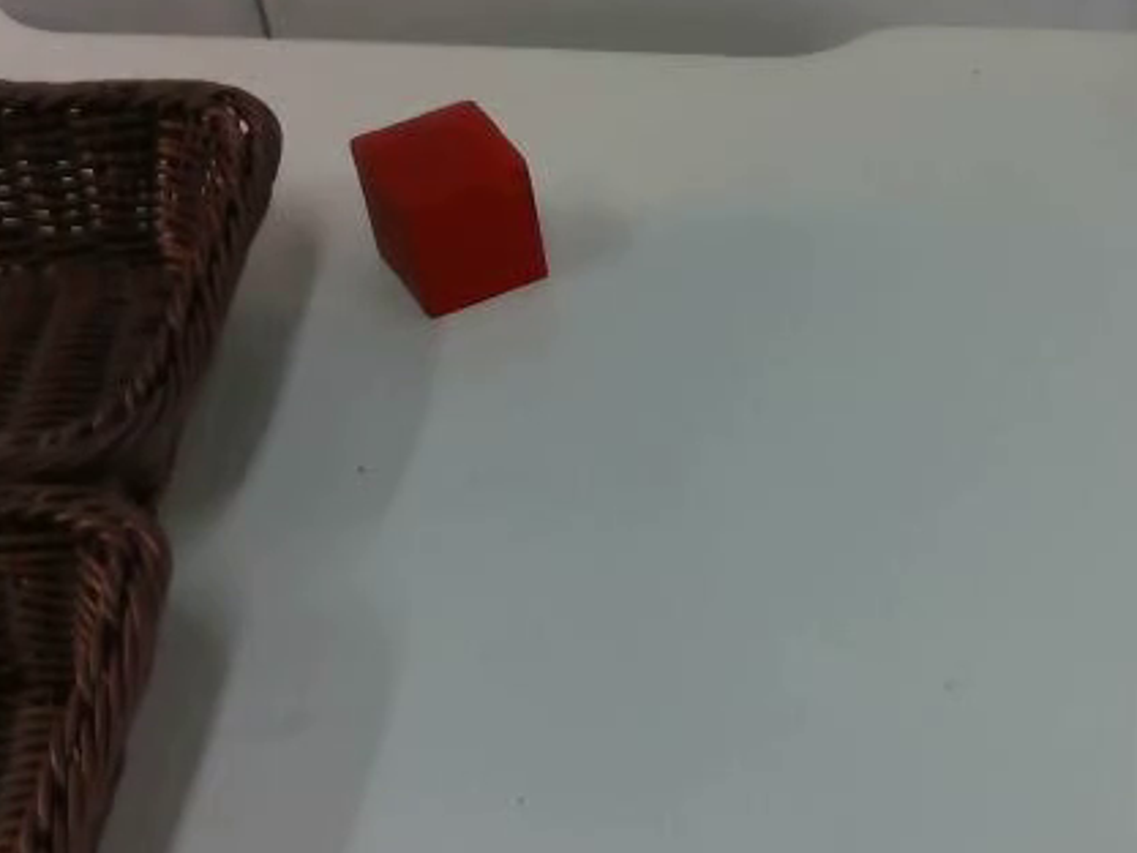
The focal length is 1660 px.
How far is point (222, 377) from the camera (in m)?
0.59
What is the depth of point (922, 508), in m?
0.54
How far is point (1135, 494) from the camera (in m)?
0.55
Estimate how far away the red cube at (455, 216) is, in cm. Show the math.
Physical span ~ 6.8 cm
Endpoints: (421, 116), (485, 302)
Apparent span = sqrt((485 - 421)**2 + (302 - 116)**2) = 197 px
Depth = focal length * physical span / apparent span = 1660 * 6.8 / 197 = 57.3 cm
